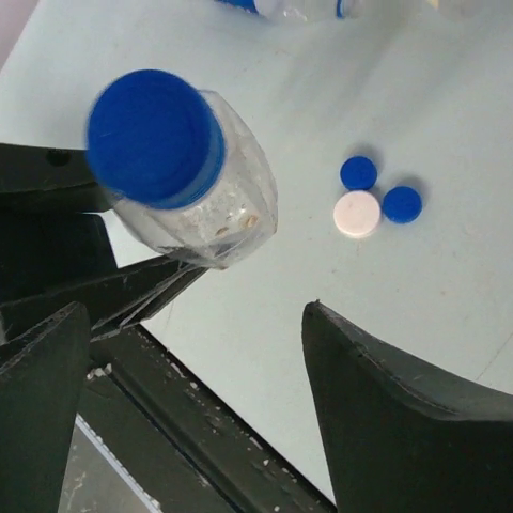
Reading the image from its right edge, does the round blue plastic cap at (401, 205) come later than the bottle at (177, 162)? -> No
If a tool sweeps the bottle at (177, 162) rightward in the camera image, does the bottle at (177, 162) get closer to the round blue plastic cap at (401, 205)? -> Yes
A vertical line starts at the photo's centre and slides sideways. To reach a side edge without ever crossing the white cap at (357, 208), which way should it slide, right or left? -> Left
If the arm drove the camera straight at either of the round blue plastic cap at (401, 205) or the bottle at (177, 162) at the same speed, which would leave less time to stop before impact? -> The bottle
